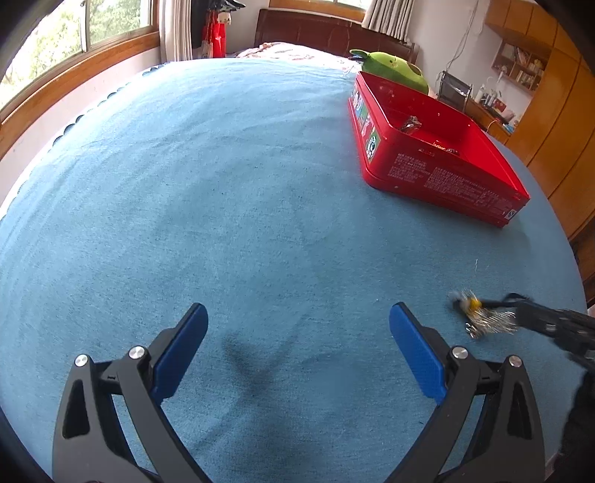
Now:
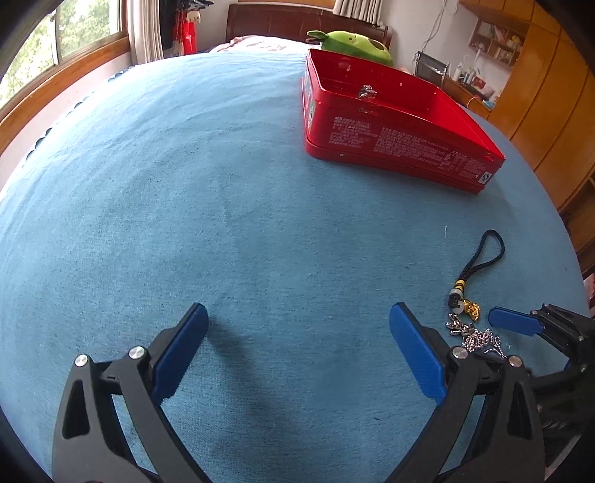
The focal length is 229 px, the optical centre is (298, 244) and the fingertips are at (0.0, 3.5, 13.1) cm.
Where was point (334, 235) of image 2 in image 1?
[394, 265]
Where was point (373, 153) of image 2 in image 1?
[423, 188]
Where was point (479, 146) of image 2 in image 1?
[510, 186]
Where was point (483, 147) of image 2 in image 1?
[512, 188]
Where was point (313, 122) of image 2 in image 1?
[376, 154]
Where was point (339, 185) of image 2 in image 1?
[394, 216]
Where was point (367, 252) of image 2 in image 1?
[418, 281]
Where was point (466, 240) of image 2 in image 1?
[492, 272]
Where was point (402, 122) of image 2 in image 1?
[452, 163]
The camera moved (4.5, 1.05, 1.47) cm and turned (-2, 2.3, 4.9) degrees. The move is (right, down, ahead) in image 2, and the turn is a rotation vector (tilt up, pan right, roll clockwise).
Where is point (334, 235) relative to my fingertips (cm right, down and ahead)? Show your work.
Same point in image 1: (394, 265)
Lens distortion: too large to triangulate
Estimated depth: about 15.9 cm
Right of the camera = (x - centre x) * depth / focal length = (334 - 298) * 15.9 / 229 = 2.5 cm
Down from the camera = (y - centre y) * depth / focal length = (235 - 244) * 15.9 / 229 = -0.6 cm
Offset = (right, down, depth) - fingertips = (2.5, -0.6, 15.9) - (0.0, 3.5, 13.1) = (2.5, -4.1, 2.8) cm
Between the fingers? no
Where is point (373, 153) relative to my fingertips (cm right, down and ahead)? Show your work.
Same point in image 1: (423, 188)
Lens distortion: too large to triangulate
Estimated depth: about 19.6 cm
Right of the camera: about 7.1 cm
Down from the camera: about -8.6 cm
Offset = (right, down, depth) - fingertips = (7.1, -8.6, 19.6) - (0.0, 3.5, 13.1) = (7.1, -12.1, 6.5) cm
Between the fingers? no
